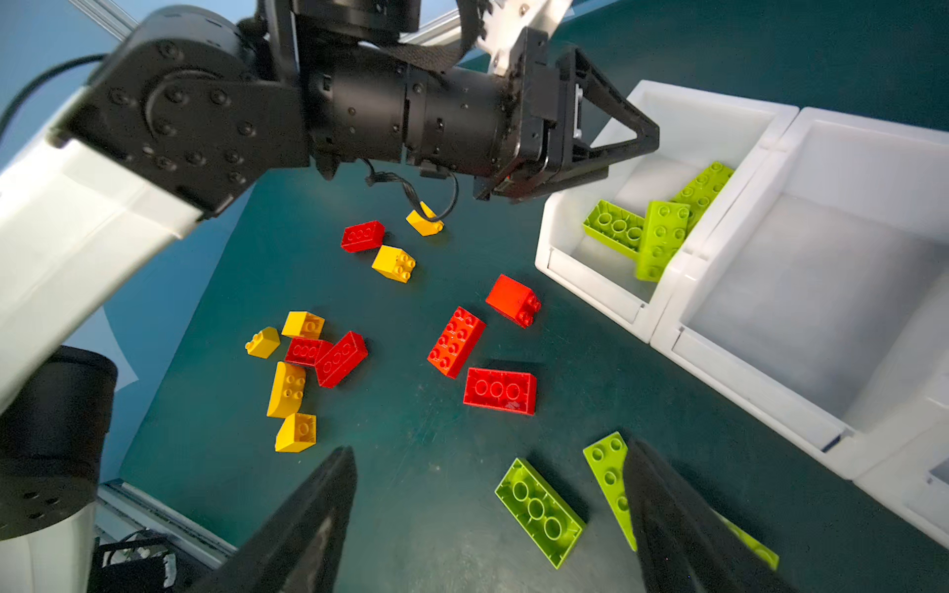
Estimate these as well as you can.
Q1. If this shot were displayed mirrored, like a selfie preview, is the green brick at (611, 225) on the left or right of the red lego at (462, 332)?
A1. left

Q2. In the image, which direction should the green brick at (611, 225) be nudged to increase its distance from the red lego at (462, 332), left or right?
A2. right

